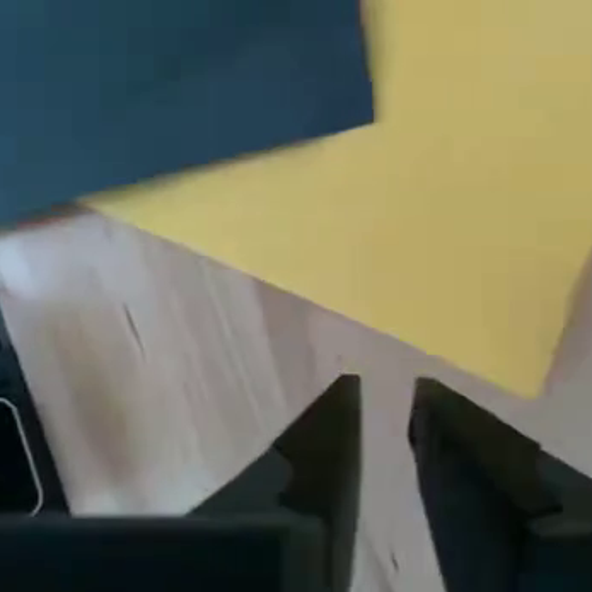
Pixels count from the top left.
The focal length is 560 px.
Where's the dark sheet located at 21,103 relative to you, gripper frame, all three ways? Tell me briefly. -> 12 cm to the left, 6 cm up and 11 cm forward from the fingertips.
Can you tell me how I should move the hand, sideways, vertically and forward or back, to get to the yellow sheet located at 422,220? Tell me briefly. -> About 1 cm to the right, 3 cm up and 5 cm forward.
